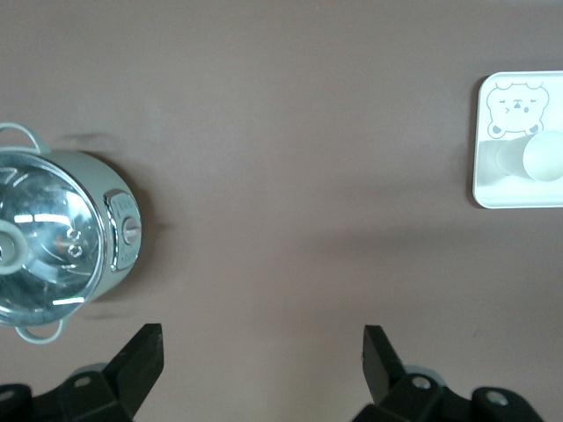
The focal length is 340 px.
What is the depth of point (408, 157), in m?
0.574
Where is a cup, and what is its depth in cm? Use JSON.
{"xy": [532, 157], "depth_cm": 48.9}
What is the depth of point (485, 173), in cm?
57.5
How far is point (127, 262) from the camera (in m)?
0.517
